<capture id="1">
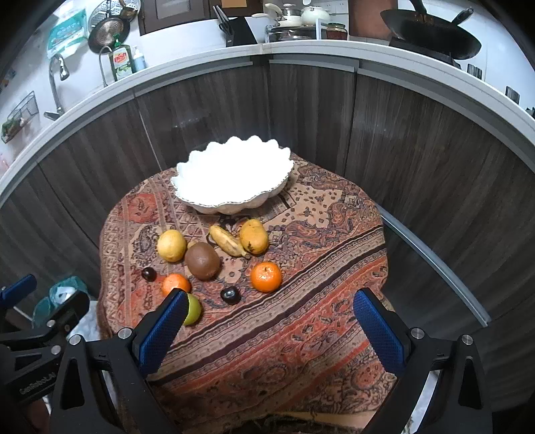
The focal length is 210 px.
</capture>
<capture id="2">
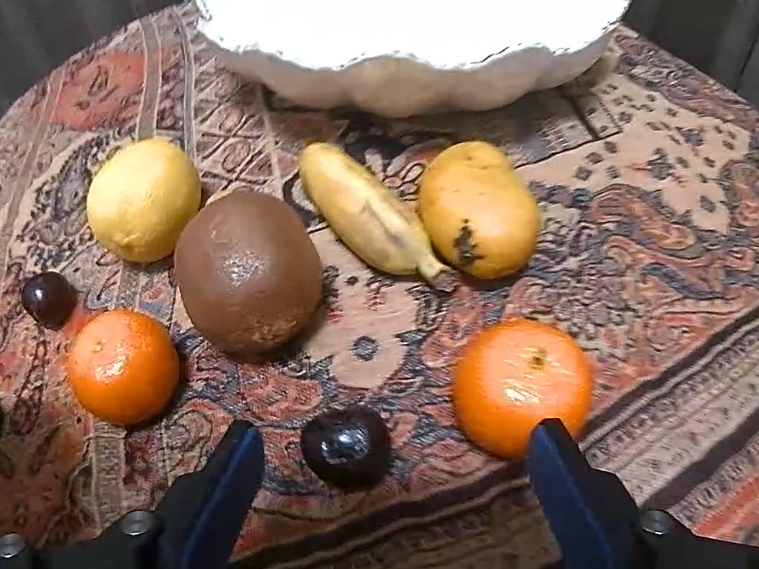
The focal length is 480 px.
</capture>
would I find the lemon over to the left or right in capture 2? Left.
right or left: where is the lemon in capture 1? Left.
